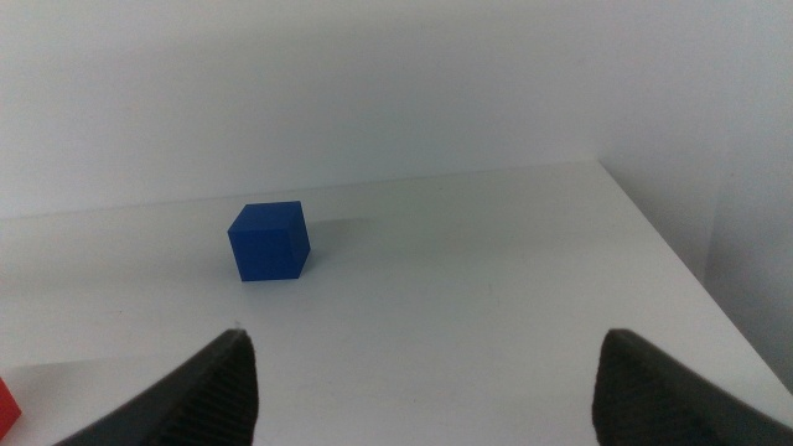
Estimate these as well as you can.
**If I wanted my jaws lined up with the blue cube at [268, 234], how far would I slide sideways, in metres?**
Left by 0.114 m

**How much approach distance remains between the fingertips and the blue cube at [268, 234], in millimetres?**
331 mm

